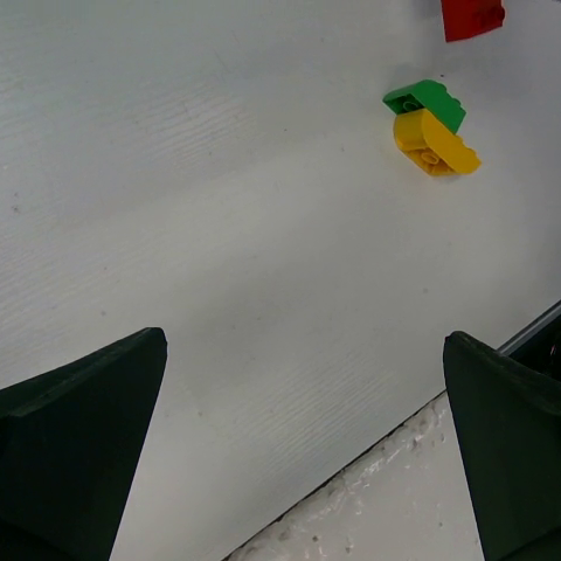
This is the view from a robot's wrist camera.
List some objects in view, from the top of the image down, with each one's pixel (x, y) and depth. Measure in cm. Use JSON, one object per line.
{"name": "green toy block", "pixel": [431, 95], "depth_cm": 29.9}
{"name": "yellow toy block", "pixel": [424, 139], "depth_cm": 30.3}

